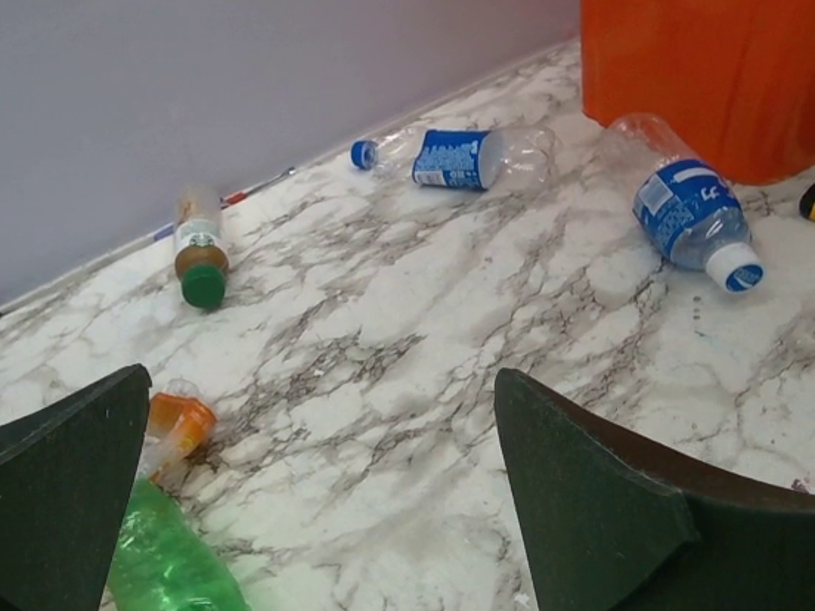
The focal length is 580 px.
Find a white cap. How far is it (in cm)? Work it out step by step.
Position in the image: (734, 264)
Edge pixels: (718, 250), (754, 285)
Span in the image = sqrt((754 - 718)**2 + (285 - 250)**2) = 50 px
Real span ~ 3.4 cm
Distance = focal length * real span / span in the image = 580 * 3.4 / 50 = 39.4 cm
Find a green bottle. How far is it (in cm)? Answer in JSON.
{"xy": [176, 595], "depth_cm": 31.1}
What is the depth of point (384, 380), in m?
0.451
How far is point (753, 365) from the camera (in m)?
0.387
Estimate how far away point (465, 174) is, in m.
0.581
